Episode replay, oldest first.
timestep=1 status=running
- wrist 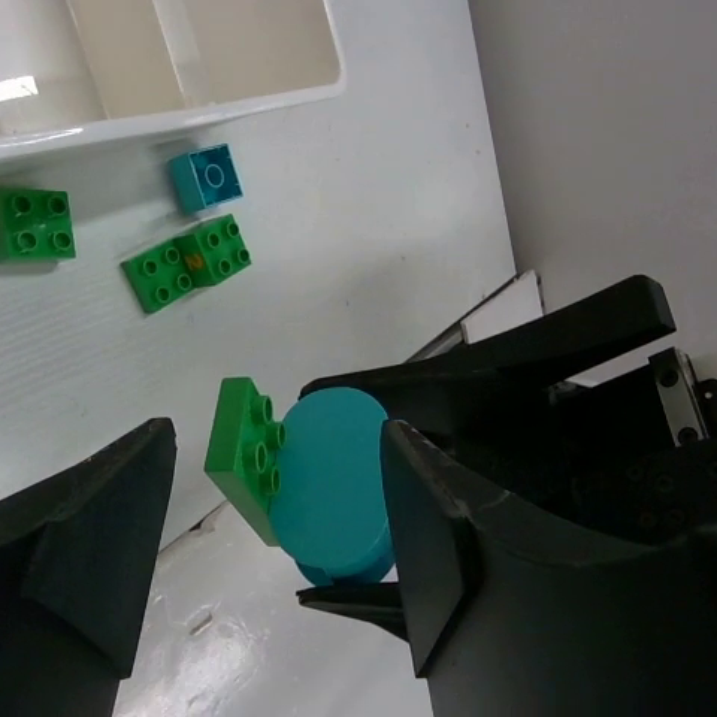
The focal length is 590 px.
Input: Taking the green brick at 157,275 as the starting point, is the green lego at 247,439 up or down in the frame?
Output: down
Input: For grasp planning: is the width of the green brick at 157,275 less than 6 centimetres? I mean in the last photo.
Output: yes
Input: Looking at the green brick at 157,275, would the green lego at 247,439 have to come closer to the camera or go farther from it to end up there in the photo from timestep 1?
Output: farther
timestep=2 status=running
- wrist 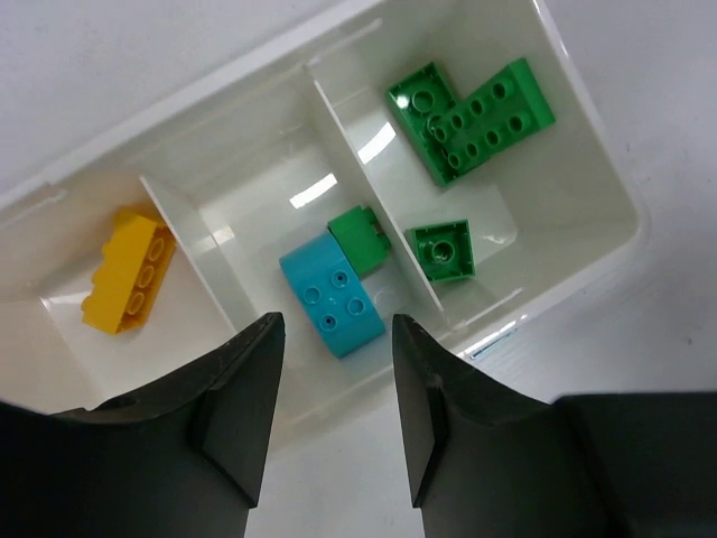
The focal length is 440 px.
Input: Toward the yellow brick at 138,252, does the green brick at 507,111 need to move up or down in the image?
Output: down
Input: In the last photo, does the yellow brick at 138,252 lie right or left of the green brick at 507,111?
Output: left
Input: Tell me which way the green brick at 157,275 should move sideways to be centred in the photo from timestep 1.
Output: right
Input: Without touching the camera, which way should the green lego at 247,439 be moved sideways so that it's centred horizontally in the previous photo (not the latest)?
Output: right
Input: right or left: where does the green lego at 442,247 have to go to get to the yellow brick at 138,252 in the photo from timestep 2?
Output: left
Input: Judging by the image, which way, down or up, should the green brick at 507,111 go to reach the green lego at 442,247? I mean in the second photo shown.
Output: down
